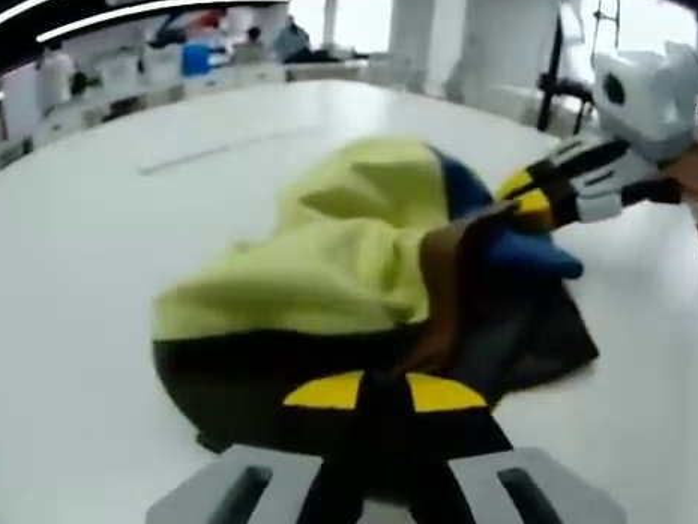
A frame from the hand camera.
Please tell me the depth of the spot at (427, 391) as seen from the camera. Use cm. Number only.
9.6
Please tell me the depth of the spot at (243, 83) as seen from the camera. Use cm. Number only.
195.8
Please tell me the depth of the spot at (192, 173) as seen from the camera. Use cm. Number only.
31.0
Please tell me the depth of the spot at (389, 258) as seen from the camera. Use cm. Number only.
13.9
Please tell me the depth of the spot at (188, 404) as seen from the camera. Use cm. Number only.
9.4
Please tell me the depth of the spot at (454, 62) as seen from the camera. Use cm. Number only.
358.2
